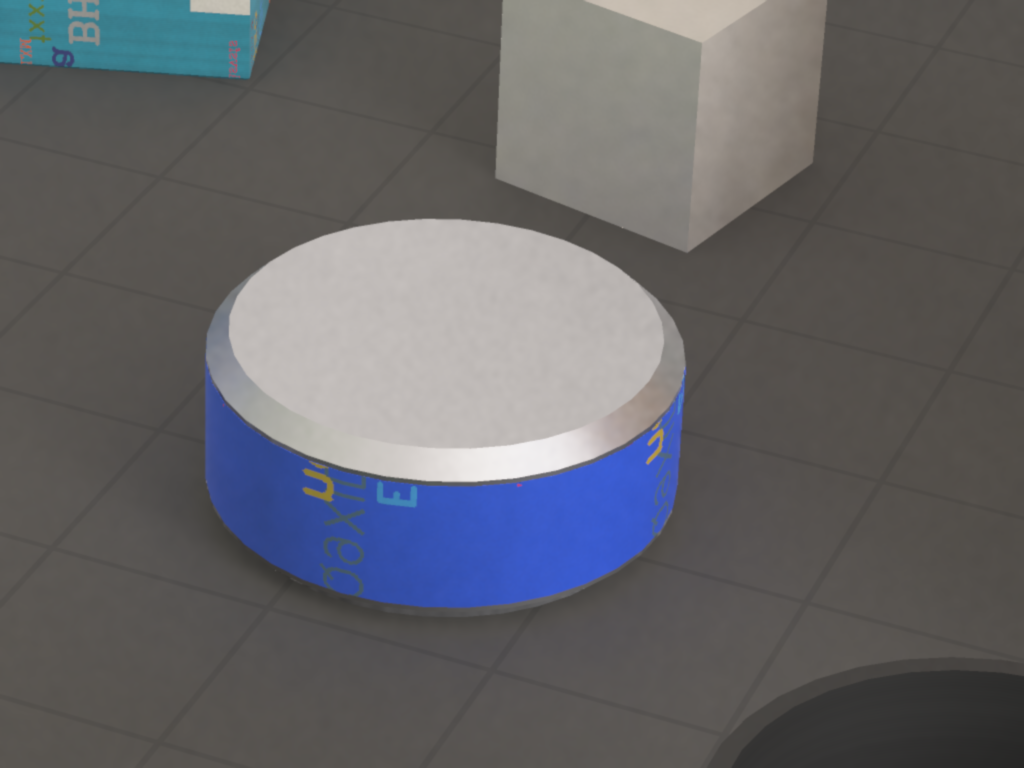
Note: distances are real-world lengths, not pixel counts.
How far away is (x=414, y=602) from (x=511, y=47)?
15.9 centimetres

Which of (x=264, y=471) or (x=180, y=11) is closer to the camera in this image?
(x=264, y=471)

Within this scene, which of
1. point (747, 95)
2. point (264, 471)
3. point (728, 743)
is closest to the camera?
point (728, 743)

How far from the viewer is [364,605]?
2.329 ft

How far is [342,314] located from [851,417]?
10.5cm

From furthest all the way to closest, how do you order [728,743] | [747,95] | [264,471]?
[747,95] > [264,471] > [728,743]

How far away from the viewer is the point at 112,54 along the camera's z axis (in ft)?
2.85

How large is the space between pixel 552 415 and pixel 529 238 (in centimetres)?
6.0

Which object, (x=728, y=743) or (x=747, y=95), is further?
(x=747, y=95)

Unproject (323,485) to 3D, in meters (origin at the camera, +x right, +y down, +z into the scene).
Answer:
(-0.032, 0.017, 0.697)

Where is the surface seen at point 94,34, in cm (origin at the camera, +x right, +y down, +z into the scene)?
(-8.8, -7.4, 86.8)

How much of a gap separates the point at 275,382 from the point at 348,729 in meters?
0.06

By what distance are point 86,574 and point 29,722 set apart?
0.04 metres

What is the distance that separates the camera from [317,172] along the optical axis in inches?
33.06

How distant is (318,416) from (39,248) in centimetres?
13.1

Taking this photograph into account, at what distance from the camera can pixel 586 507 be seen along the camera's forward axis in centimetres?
70.3

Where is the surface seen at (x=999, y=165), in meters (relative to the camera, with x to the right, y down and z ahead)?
(0.102, -0.046, 0.853)

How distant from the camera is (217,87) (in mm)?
869

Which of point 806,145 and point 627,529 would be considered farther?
point 806,145

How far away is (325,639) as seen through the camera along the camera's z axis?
2.308 feet

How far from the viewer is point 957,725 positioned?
57.0 cm

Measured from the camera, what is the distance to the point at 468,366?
714 millimetres

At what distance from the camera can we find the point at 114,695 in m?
0.69
